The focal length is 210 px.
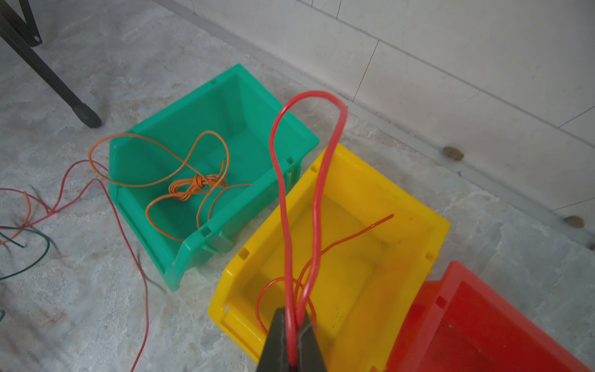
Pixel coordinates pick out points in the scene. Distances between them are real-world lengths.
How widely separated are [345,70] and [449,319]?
30.8cm

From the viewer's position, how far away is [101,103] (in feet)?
0.981

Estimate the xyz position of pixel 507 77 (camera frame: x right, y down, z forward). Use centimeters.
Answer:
(22.3, -11.3, 21.2)

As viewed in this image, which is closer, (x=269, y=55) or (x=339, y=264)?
(x=339, y=264)

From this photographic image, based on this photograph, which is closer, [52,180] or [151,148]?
[151,148]

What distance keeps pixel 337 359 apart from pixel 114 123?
0.377 metres

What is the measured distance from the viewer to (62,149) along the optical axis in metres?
0.271

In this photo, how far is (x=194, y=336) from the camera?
0.207m

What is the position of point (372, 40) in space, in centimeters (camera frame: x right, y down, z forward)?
(10.3, -17.6, 25.2)

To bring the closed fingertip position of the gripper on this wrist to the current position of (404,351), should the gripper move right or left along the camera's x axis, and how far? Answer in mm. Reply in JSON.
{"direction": "right", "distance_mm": 81}

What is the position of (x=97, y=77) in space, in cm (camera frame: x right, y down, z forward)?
(-28.8, -16.9, 31.4)

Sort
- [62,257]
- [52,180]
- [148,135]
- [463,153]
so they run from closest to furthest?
[148,135] → [62,257] → [52,180] → [463,153]

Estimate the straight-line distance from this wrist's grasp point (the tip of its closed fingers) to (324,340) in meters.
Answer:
0.139

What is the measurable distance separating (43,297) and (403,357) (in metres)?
0.337

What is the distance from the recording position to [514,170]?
0.277m

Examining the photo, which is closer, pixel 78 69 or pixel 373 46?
pixel 373 46

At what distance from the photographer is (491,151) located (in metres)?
0.275

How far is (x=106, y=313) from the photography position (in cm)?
21.0

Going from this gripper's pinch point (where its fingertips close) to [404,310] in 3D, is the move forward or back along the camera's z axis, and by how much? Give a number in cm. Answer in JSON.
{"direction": "forward", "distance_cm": 5.8}

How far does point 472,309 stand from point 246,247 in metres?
0.191

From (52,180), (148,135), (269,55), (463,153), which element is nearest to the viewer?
(148,135)

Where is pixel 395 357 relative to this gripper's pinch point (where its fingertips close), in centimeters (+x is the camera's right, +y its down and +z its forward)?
(7.6, 5.7, 5.4)

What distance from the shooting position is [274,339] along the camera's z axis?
71mm

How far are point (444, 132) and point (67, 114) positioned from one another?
526 mm

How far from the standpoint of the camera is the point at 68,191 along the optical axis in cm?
25.1

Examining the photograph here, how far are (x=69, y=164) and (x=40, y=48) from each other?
8.80 inches

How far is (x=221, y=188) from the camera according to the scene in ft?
0.837
